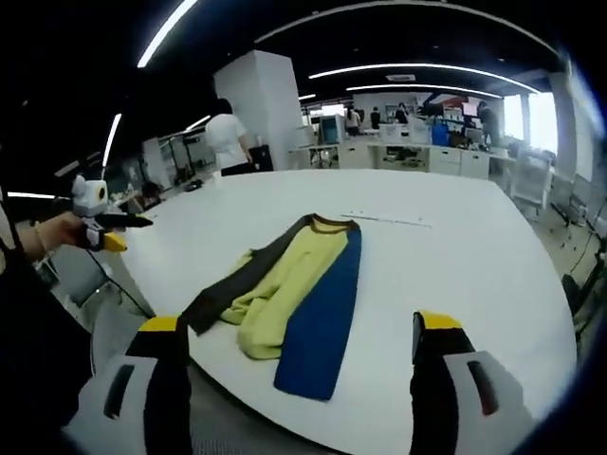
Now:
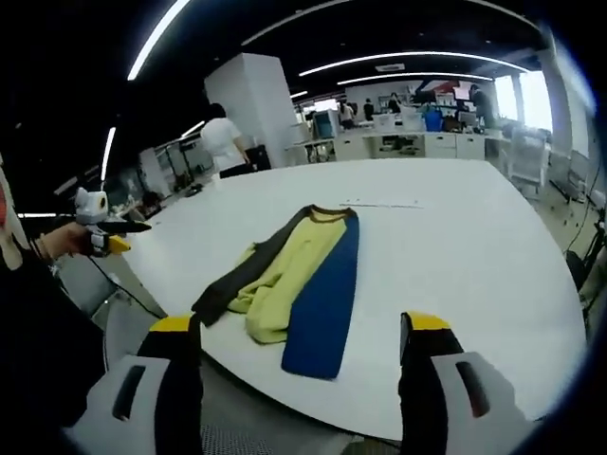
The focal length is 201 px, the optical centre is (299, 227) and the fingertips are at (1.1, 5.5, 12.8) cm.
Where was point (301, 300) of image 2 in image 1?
[297, 316]
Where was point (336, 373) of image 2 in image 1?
[330, 394]
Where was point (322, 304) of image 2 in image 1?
[320, 322]
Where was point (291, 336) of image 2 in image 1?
[286, 354]
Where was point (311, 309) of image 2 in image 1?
[308, 326]
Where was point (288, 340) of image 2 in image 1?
[282, 357]
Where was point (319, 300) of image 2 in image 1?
[316, 318]
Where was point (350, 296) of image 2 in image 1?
[349, 313]
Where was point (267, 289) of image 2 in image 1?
[263, 301]
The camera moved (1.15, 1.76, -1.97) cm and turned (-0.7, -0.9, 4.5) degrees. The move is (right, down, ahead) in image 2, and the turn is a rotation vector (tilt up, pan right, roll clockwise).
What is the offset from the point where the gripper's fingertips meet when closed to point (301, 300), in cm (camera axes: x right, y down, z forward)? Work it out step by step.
Same point in image 1: (297, 316)
Lens distortion: too large to triangulate
Depth by eye ≈ 33.3 cm
Right of the camera ≈ 0.3 cm
Down from the camera ≈ 12.7 cm
From the fingertips = (right, down, depth) - fingertips = (0.3, 12.7, 33.3) - (1.1, 5.5, 12.8) = (-0.8, 7.2, 20.5) cm
Would closing now pinch that exact spot? no
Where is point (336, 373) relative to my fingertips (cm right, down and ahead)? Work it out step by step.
Same point in image 1: (330, 394)
Lens distortion: too large to triangulate
Depth by eye ≈ 21.6 cm
Right of the camera ≈ 5.0 cm
Down from the camera ≈ 19.7 cm
From the fingertips = (right, down, depth) - fingertips = (5.0, 19.7, 21.6) - (1.1, 5.5, 12.8) = (3.9, 14.2, 8.8) cm
Would closing now pinch that exact spot? no
